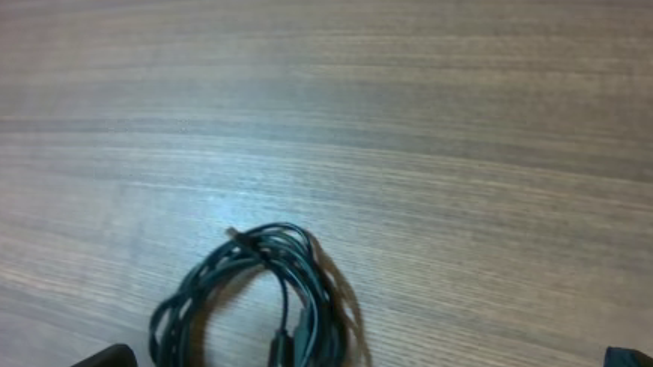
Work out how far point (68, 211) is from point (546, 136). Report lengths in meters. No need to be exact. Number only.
0.38
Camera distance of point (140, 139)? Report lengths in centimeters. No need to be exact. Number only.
43
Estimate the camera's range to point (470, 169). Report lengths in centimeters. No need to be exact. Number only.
30
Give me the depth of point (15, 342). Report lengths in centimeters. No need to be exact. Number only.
40
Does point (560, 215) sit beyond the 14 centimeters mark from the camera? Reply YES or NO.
YES
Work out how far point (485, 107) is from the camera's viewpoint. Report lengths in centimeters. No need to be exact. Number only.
31
